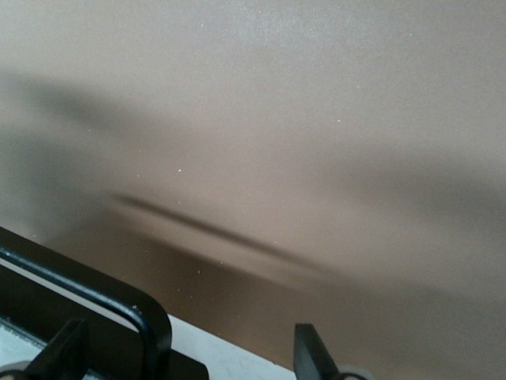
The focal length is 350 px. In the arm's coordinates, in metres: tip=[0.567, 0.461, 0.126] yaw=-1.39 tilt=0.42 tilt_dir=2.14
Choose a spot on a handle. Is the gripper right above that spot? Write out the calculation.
Handle: pixel (43, 264)
Going straight down, the gripper lands at: (195, 330)
Error right in the image ≈ -0.062 m
Error up in the image ≈ 0.035 m
Image right, in the arm's axes = (cos(yaw), sin(yaw)) = (cos(-1.39), sin(-1.39)) = (0.180, -0.984)
Image up, in the arm's axes = (-sin(yaw), cos(yaw)) = (0.984, 0.180)
Move = error right × image right + error up × image up = -0.062 × (0.180, -0.984) + 0.035 × (0.984, 0.180) = (0.023, 0.067) m
New position = tip + move = (0.567, 0.461) + (0.023, 0.067) = (0.590, 0.528) m
Length of the move = √(0.023² + 0.067²) = 0.071 m
Lined up (within 0.02 m)? 0.071 ≥ 0.02, so no
